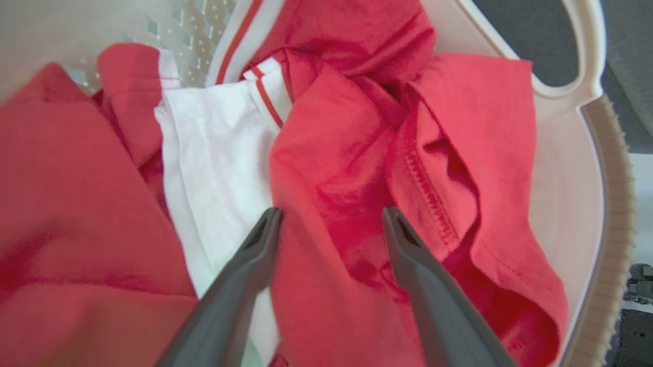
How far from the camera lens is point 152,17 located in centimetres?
11.1

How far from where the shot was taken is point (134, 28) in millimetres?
108

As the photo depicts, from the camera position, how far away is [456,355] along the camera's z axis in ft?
0.178

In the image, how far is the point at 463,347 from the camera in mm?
55

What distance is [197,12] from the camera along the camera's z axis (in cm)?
12.5

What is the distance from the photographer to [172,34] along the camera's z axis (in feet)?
0.403

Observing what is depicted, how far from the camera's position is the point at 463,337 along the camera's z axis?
5.6cm

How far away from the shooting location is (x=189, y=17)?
0.124 m

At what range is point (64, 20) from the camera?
3.40 inches
